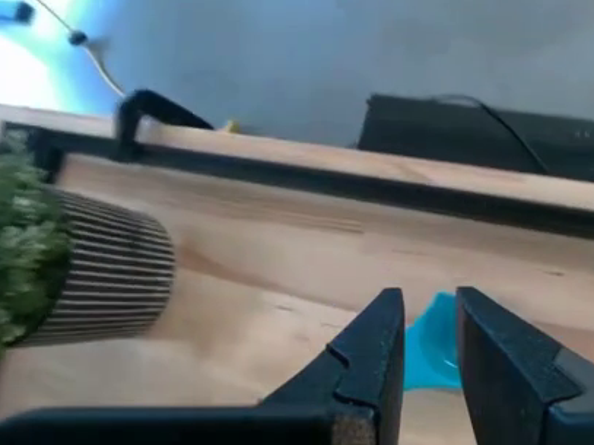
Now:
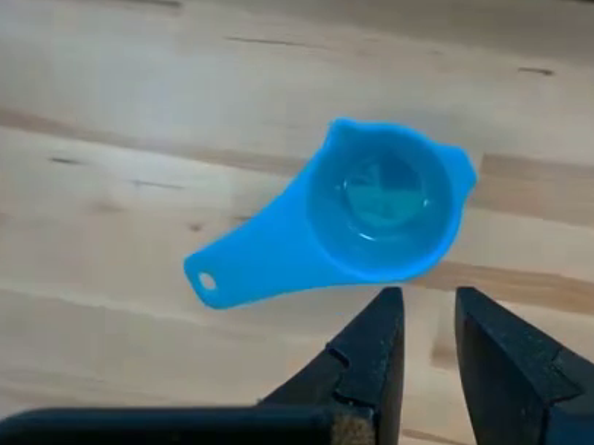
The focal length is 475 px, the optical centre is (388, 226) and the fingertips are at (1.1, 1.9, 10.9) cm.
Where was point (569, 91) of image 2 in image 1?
[574, 285]
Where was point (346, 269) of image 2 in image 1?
[437, 377]
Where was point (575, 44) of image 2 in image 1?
[576, 260]
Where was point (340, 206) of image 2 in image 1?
[436, 341]
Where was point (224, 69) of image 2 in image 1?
[381, 265]
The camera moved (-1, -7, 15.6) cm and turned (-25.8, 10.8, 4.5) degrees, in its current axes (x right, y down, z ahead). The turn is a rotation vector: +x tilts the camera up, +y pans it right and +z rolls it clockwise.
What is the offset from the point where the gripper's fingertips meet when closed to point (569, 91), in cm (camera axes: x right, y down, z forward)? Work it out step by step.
Match in image 1: (574, 285)
Lens distortion: small
With the camera's turn undone = (574, 285) rotated by (25.8, -10.8, -4.5) degrees = (478, 56)
Disparity in x = 478 − 569 = -91 px
Pixels from centre = 478 − 388 = 90 px
Depth = (focal length × move right − pixels from centre × move ahead) / disparity = (475 × (-1) − 90 × 15.6) / (-91) = (-475 − 1404) / (-91) = -1879 / (-91) = 20.6 cm
Right of the camera = (x − centre x) × depth / focal length = (569 − 388) × 20.6 / 475 = 7.8 cm
Down from the camera = (y − centre y) × depth / focal length = (91 − 226) × 20.6 / 475 = -5.9 cm
From the fingertips = (right, down, depth) − fingertips = (7.8, -5.9, 20.6) − (1.1, 1.9, 10.9) = (6.7, -7.8, 9.7) cm
Between the fingers? no
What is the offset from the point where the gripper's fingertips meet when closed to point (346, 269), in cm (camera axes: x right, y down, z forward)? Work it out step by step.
Match in image 1: (437, 377)
Lens distortion: small
With the camera's turn undone = (437, 377) rotated by (25.8, -10.8, -4.5) degrees = (349, 157)
Disparity in y = 157 − 269 = -112 px
Pixels from centre = 157 − 226 = -69 px
Depth = (focal length × move down − pixels from centre × move ahead) / disparity = (475 × (-7) − (-69) × 15.6) / (-112) = (-3325 − (-1076.4)) / (-112) = -2248.6 / (-112) = 20.1 cm
Right of the camera = (x − centre x) × depth / focal length = (346 − 388) × 20.1 / 475 = -1.8 cm
Down from the camera = (y − centre y) × depth / focal length = (269 − 226) × 20.1 / 475 = 1.8 cm
From the fingertips = (right, down, depth) − fingertips = (-1.8, 1.8, 20.1) − (1.1, 1.9, 10.9) = (-2.9, -0.1, 9.2) cm
Between the fingers? no
